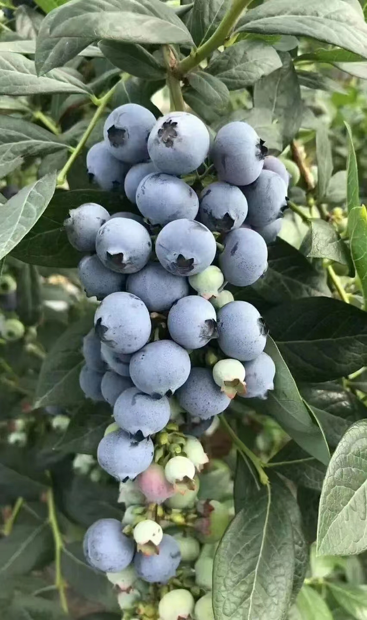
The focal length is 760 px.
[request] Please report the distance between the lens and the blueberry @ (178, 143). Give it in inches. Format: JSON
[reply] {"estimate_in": 8.0}
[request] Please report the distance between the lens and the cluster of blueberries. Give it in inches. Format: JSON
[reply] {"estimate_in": 8.4}
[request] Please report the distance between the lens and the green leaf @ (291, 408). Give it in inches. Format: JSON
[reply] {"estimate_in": 8.9}
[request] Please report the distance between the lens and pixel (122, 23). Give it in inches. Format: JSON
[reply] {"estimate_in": 7.8}
